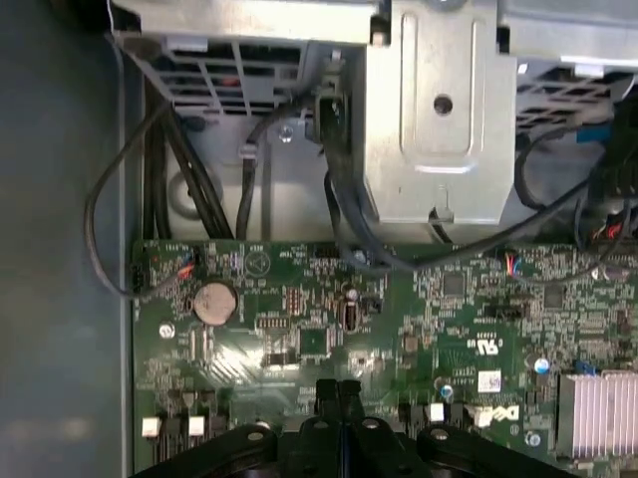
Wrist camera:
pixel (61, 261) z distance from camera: 13.2 centimeters.
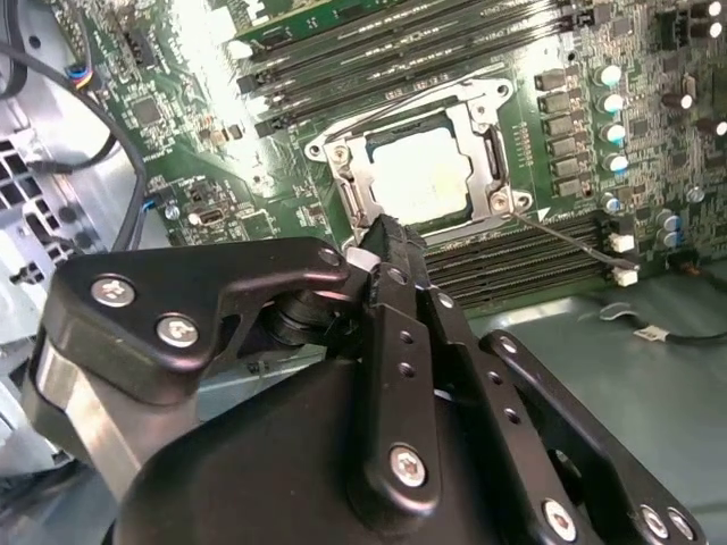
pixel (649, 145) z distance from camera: 21.4 centimeters.
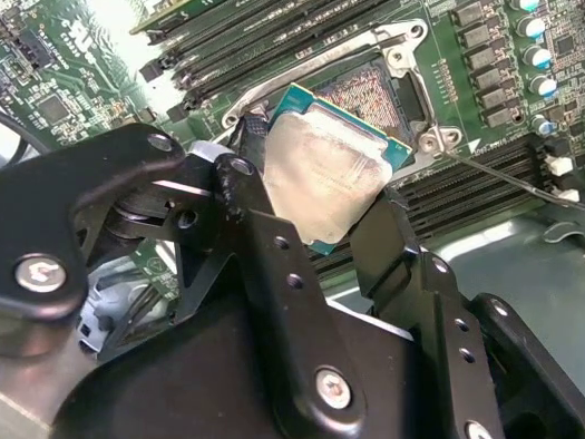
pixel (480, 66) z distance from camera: 19.3 centimeters.
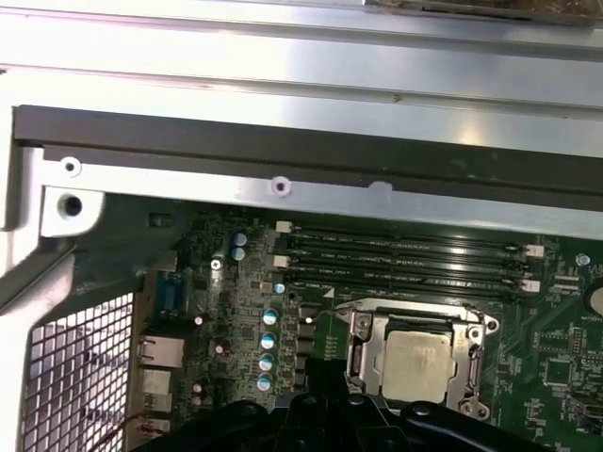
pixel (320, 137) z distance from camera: 8.5 centimeters.
